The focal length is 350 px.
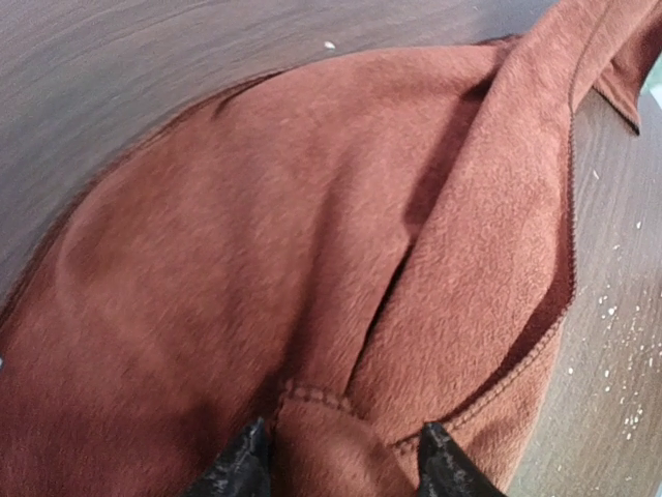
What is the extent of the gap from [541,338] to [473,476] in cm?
11.0

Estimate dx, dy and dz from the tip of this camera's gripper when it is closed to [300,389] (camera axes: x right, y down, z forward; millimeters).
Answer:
(-14, -10, 15)

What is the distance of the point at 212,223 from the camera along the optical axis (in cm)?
11.7

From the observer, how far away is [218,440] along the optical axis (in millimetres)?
100

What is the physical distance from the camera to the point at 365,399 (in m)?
0.111

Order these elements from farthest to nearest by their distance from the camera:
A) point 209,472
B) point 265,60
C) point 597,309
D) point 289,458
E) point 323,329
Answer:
point 597,309 → point 265,60 → point 323,329 → point 289,458 → point 209,472

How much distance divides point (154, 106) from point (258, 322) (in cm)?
9.8

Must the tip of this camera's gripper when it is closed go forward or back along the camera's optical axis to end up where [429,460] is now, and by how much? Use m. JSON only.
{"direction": "back", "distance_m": 0.023}

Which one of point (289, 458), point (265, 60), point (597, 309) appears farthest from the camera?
point (597, 309)

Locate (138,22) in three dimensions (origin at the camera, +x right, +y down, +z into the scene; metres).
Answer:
(-0.102, -0.120, 0.128)

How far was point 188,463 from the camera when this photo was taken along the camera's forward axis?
0.310 ft

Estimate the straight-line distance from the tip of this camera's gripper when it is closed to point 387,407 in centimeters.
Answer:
2.4

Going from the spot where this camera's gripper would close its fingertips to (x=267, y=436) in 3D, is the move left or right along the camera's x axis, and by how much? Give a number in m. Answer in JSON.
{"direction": "left", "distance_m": 0.020}

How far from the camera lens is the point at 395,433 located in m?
0.109

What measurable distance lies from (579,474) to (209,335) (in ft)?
0.681

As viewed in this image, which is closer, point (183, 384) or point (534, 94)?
point (183, 384)

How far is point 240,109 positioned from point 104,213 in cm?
6.9

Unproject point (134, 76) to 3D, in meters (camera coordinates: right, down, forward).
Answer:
(-0.091, -0.081, 0.121)

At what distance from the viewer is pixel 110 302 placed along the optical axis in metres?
0.100

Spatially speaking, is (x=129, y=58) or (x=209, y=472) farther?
(x=129, y=58)

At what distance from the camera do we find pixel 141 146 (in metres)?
0.115

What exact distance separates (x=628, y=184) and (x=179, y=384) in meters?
0.344

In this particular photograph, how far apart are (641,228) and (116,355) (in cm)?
35.6

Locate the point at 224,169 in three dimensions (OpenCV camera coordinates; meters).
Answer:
(-0.043, -0.034, 0.124)

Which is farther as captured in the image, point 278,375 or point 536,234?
point 536,234

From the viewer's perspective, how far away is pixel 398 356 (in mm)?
118

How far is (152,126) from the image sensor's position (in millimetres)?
119
